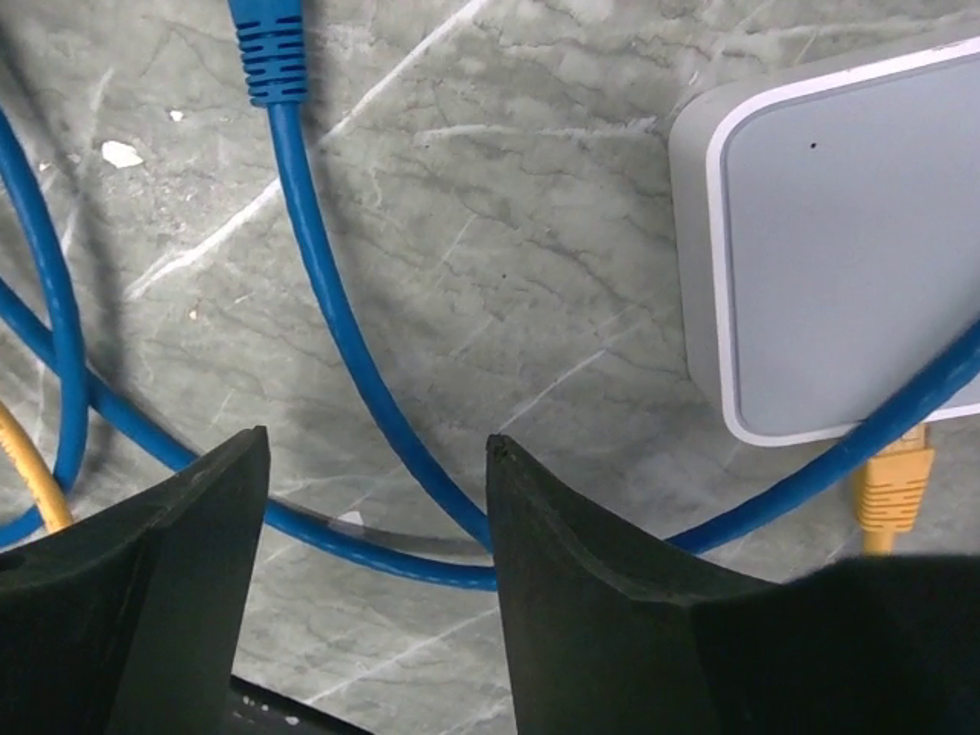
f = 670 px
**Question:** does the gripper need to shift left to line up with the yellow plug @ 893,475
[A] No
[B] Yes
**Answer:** [A] No

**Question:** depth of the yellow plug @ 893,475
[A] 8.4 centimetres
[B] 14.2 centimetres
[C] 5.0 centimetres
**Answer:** [B] 14.2 centimetres

